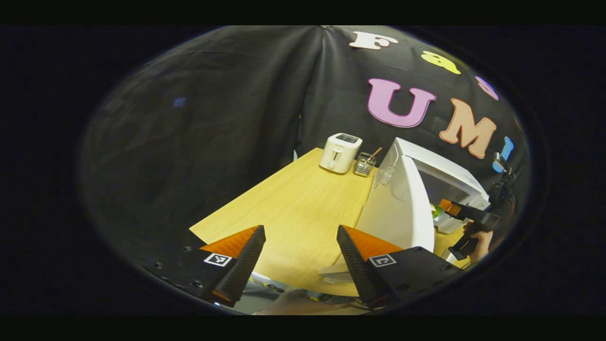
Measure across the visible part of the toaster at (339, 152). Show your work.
Actual size ~ 12.9 cm
Edge pixels: (324, 145), (353, 159)
Apparent size = sqrt((353 - 324)**2 + (159 - 145)**2) = 32 px
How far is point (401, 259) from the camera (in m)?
0.062
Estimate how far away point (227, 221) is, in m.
0.318
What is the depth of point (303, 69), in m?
0.561
